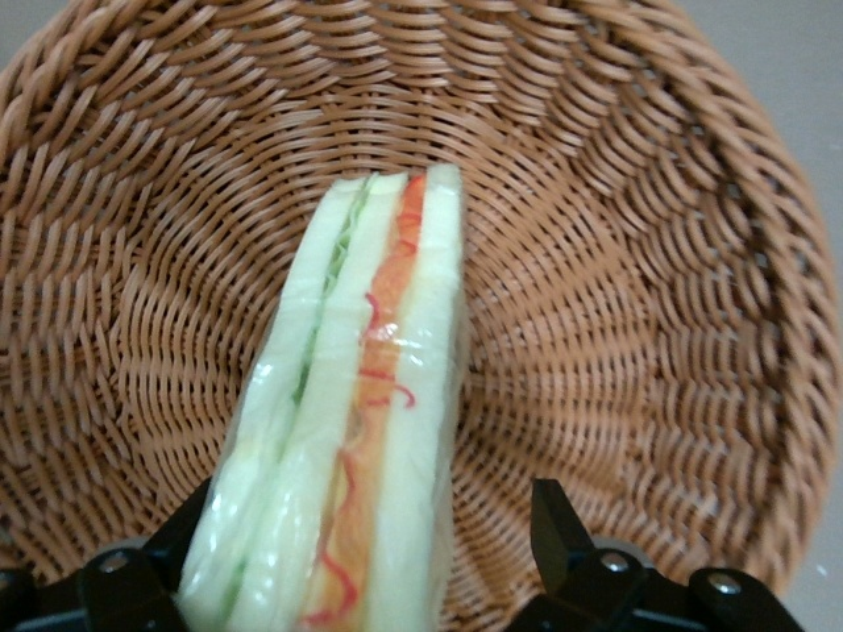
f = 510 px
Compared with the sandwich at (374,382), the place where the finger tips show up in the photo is lower.
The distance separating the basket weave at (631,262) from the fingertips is 12.0 centimeters.
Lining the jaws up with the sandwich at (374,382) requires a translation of 0.0 centimeters left and 4.4 centimeters up.
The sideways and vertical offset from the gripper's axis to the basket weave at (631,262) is 9.0 centimeters right and 6.9 centimeters up.
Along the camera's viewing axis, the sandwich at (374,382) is 12.5 centimeters out.
